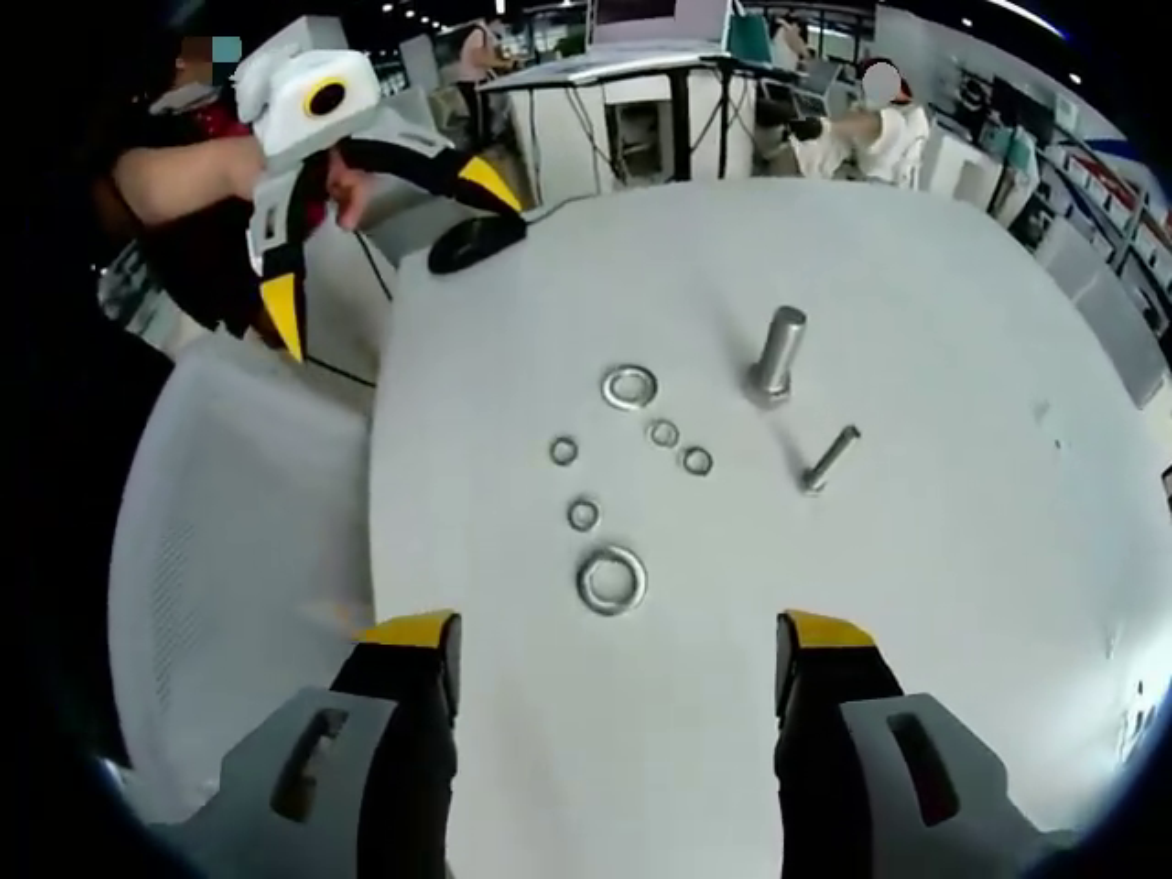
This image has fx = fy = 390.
**Question:** Would a ruler show the washer near 608,553 as wider than 7 cm?
**Answer:** No.

**Question:** Need depth of the washer near 608,553 from the camera. Report lengths in cm. A rough figure will do.
**Answer:** 19 cm.

